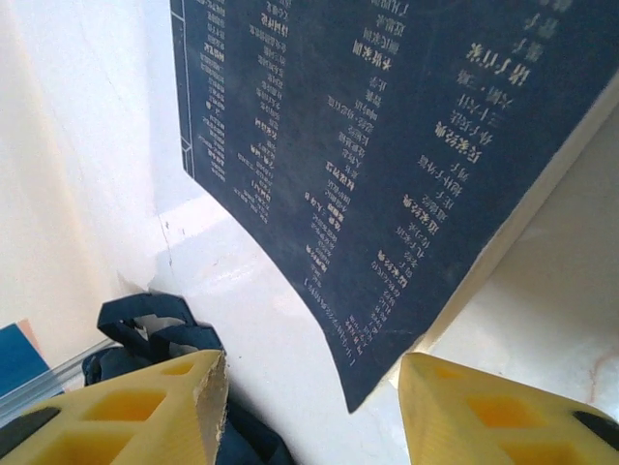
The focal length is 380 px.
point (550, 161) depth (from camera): 6.6cm
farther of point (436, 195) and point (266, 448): Point (266, 448)
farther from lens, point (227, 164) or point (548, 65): Point (227, 164)
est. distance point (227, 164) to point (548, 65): 11.5cm
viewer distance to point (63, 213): 52.2cm
